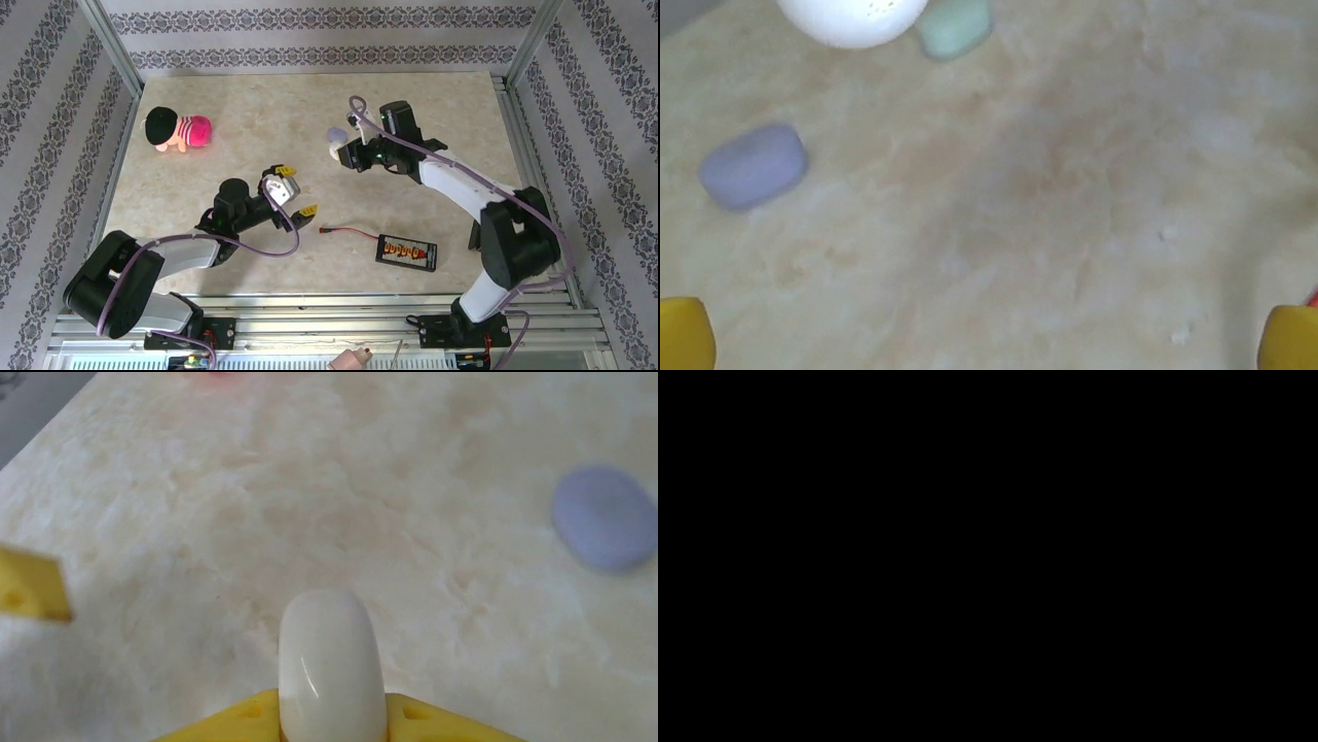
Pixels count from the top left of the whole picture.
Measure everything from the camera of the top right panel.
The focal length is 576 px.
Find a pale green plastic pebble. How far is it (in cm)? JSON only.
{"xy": [957, 26], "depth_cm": 40.6}
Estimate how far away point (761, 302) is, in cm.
28.0
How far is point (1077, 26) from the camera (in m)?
0.413
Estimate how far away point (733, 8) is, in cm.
55.8
